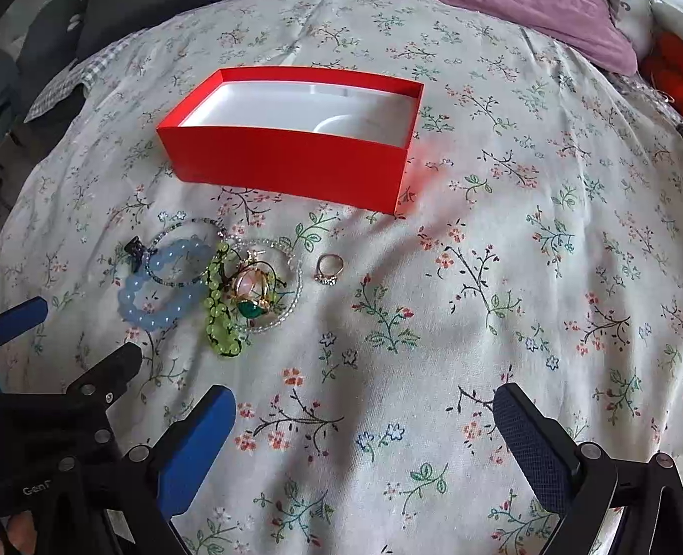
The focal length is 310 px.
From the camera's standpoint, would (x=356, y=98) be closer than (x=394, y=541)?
No

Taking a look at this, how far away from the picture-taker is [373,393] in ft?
0.491

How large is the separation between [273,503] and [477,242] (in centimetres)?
19.7

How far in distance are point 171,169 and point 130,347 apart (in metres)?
0.163

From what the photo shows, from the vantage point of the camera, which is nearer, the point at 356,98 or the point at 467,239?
the point at 467,239

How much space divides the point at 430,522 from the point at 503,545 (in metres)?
0.051

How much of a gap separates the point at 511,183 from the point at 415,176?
80mm

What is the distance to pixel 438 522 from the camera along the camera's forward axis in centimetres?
11.6

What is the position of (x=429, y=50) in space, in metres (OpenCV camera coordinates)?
(0.103, -0.289, 0.300)

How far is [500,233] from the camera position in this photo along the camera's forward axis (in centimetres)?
19.0

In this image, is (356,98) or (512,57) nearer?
(356,98)

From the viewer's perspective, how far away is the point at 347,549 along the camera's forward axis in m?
0.109

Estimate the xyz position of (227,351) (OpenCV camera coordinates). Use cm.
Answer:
(-6.3, 4.0, 15.9)

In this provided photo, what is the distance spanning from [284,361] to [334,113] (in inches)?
6.77

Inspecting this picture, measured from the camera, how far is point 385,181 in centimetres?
17.9

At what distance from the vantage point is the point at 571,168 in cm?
22.3

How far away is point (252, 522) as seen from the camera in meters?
0.120

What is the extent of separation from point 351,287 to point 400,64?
0.280 metres

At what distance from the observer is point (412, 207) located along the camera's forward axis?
202 millimetres

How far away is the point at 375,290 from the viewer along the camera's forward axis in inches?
7.10

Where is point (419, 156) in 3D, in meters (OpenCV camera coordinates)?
(0.061, -0.099, 0.230)

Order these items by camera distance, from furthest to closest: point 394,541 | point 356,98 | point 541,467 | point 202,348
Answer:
point 356,98
point 202,348
point 394,541
point 541,467

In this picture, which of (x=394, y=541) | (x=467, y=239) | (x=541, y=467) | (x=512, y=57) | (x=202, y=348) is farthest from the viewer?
(x=512, y=57)
